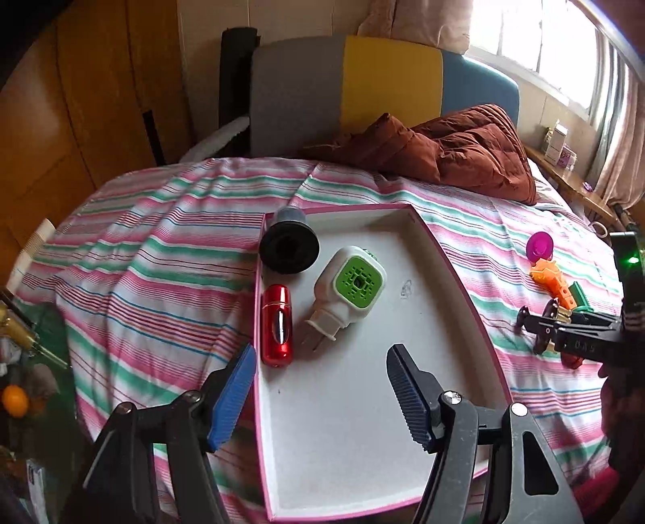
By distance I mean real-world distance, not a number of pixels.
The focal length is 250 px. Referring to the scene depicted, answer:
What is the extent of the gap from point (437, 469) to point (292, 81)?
3.447 ft

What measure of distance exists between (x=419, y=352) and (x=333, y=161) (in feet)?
1.235

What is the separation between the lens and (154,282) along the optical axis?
26.0 cm

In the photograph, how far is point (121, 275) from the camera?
0.266m

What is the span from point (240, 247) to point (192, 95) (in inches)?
51.96

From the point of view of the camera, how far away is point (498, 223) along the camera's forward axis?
34.0 cm

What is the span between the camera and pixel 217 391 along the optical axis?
75mm

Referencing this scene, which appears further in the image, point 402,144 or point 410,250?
point 402,144

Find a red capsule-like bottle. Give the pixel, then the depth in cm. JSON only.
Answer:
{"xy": [276, 324], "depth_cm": 19.3}

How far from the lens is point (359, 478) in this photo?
0.135 meters

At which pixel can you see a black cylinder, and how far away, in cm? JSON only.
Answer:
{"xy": [289, 247], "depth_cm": 23.7}

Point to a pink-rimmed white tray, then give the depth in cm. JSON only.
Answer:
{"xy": [430, 309], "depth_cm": 22.5}

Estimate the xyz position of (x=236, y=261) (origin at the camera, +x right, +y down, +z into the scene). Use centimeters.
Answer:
(-9.8, -2.4, 27.8)

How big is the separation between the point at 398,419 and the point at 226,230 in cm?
29.9

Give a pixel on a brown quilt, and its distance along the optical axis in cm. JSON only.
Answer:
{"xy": [451, 154], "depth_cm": 37.5}

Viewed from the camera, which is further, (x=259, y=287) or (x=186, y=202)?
(x=186, y=202)

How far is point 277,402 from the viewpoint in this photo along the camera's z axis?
0.174 metres

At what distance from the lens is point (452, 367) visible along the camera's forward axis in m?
0.186

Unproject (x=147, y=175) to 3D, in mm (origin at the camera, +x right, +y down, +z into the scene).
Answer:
(-451, -277, 488)

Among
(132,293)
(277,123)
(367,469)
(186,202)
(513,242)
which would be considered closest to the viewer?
(367,469)

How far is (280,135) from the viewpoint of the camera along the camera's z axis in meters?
0.872
